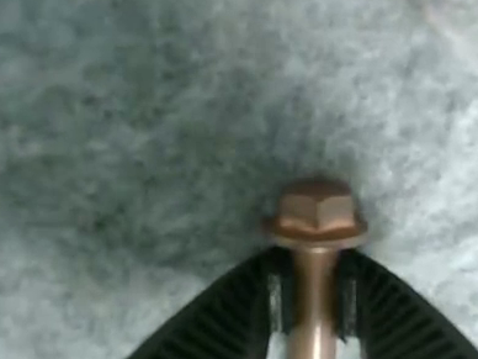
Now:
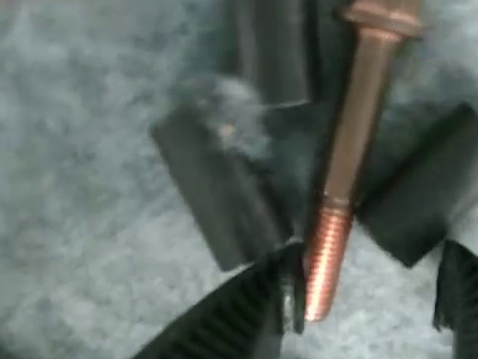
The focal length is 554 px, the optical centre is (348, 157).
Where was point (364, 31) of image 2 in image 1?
moved
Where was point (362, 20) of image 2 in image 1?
moved
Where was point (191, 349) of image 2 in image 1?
on the gripper
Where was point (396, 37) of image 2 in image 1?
moved
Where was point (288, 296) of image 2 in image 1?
on the gripper
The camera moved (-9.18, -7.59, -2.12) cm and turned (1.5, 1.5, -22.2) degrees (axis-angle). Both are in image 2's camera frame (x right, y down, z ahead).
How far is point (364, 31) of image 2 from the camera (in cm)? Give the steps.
Same point in image 1: it moved, so can't triangulate
Depth by eye ~ 11.0 cm
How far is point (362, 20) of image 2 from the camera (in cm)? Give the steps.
Same point in image 1: it moved, so can't triangulate
Depth by eye ~ 10.8 cm
